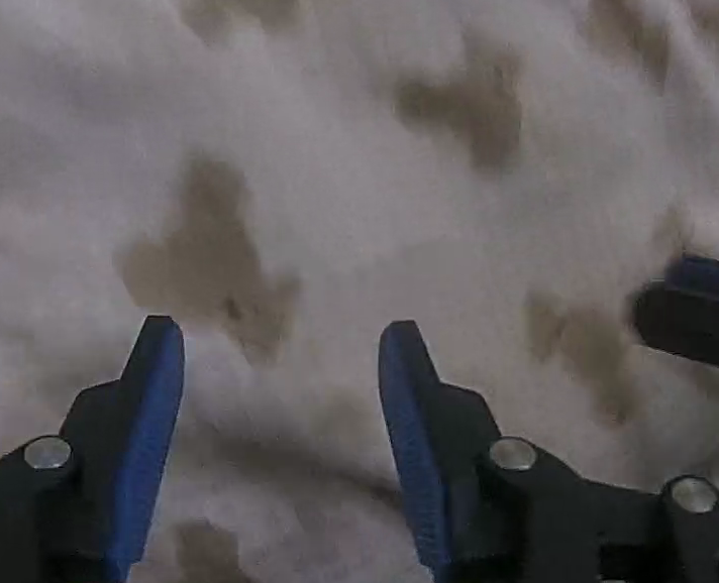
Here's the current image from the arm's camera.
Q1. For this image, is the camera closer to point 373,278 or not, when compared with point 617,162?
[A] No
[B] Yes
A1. B

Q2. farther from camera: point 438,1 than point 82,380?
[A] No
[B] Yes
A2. B

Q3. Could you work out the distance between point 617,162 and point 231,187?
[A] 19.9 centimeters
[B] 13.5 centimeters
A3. B

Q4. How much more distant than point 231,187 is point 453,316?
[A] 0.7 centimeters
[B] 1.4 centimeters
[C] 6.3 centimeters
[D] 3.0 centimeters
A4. D

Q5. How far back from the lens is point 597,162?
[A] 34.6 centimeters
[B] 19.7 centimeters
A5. B

